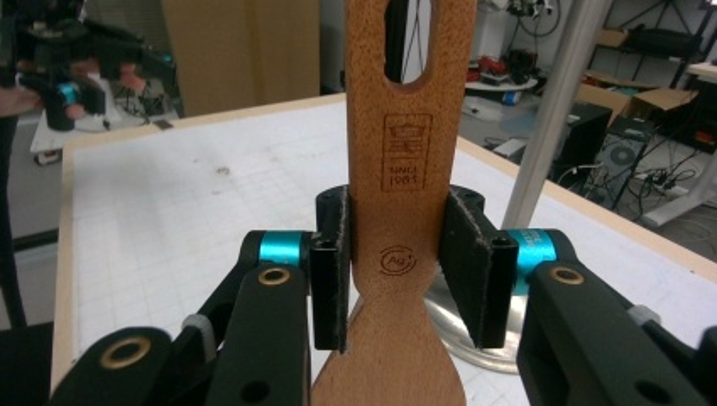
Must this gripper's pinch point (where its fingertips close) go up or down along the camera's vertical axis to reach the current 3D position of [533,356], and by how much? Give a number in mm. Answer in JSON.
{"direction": "down", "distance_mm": 23}

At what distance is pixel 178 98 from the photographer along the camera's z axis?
7.445 feet

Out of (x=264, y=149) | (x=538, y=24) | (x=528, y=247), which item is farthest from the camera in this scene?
(x=538, y=24)

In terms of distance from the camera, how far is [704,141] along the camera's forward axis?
2.281 m

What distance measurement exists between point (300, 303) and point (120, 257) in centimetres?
36.1

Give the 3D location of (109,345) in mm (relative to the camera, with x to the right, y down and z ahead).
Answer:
(-35, 20, 52)

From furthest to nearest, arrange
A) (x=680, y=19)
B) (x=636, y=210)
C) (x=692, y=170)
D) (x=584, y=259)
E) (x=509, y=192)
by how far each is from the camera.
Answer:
(x=680, y=19) > (x=692, y=170) > (x=636, y=210) > (x=509, y=192) > (x=584, y=259)

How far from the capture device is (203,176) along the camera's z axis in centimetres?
48.2

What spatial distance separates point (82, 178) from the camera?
46.9cm

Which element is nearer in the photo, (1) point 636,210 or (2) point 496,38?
(1) point 636,210

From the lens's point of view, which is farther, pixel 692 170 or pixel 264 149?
pixel 692 170

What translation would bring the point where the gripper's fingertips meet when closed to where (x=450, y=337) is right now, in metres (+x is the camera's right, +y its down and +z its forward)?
(0.062, 0.097, 0.168)

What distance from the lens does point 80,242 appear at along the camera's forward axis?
0.365m

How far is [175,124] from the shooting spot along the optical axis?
669 mm

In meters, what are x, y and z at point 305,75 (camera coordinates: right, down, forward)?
(-0.300, -0.722, 2.083)

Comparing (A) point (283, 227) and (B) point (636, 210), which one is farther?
(B) point (636, 210)

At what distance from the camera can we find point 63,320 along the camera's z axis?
0.289 m

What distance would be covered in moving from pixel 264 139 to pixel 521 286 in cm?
55.1

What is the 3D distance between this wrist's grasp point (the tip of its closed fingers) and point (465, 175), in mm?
421

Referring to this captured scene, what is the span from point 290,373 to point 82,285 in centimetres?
36.2

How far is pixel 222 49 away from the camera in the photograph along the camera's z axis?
1.826 m

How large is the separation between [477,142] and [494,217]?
1963mm

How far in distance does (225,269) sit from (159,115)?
2103 mm

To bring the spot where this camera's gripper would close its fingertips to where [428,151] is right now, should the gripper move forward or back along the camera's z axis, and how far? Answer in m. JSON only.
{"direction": "back", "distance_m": 0.027}

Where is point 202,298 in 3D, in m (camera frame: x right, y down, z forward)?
(-0.132, 0.081, 0.310)

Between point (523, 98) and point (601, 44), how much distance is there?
2.035 ft

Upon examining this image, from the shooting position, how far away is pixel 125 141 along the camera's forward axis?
22.21 inches
